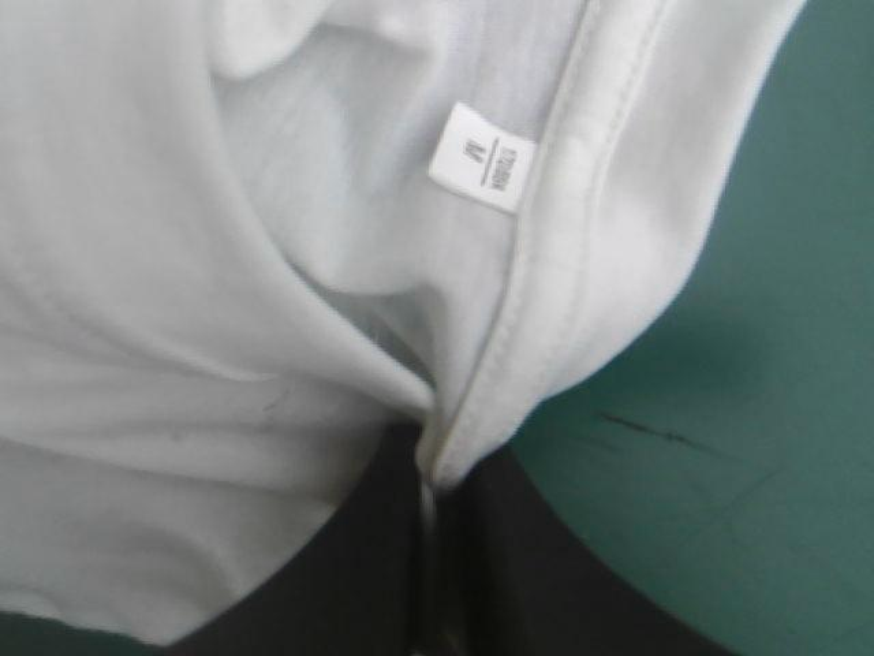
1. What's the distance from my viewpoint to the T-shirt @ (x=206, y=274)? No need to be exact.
roughly 9 centimeters
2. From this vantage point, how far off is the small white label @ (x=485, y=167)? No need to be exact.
roughly 9 centimeters
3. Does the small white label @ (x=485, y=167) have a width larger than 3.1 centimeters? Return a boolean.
false
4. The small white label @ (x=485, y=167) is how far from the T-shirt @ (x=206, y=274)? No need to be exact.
roughly 4 centimeters
